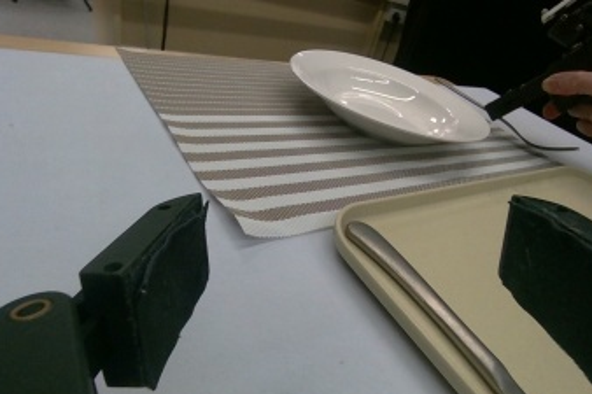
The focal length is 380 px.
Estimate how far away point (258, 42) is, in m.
1.59
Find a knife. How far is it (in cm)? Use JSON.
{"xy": [435, 316], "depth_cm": 18.8}
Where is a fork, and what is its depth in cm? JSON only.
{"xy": [514, 132], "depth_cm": 53.4}
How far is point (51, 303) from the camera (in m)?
0.06
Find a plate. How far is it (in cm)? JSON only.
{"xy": [391, 95], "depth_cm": 45.7}
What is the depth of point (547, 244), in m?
0.09
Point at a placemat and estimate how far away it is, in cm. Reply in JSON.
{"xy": [295, 149], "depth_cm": 30.5}
